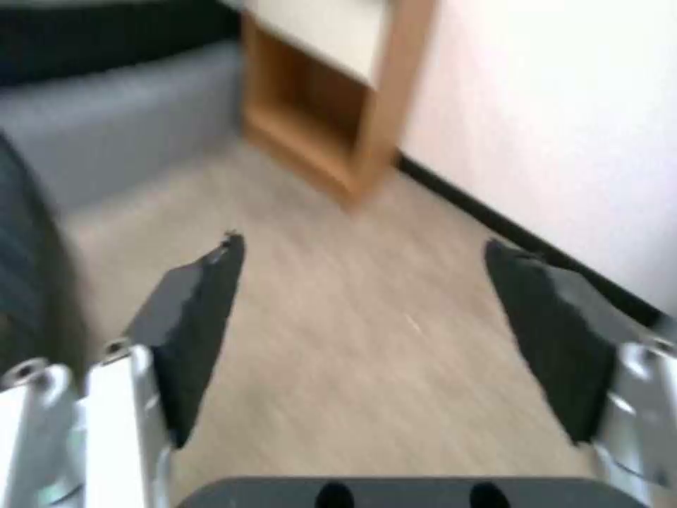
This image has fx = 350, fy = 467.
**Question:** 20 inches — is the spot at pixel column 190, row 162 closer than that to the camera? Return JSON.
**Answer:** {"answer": false}

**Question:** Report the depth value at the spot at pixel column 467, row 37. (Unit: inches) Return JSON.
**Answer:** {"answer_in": 37.9}

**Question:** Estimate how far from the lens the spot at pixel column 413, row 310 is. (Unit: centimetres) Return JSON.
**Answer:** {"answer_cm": 80.0}

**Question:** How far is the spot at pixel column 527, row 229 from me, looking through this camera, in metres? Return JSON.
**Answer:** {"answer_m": 1.034}

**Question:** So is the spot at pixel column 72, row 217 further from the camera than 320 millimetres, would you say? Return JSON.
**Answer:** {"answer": true}

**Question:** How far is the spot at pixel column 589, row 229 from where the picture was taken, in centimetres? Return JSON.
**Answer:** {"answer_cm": 94.8}

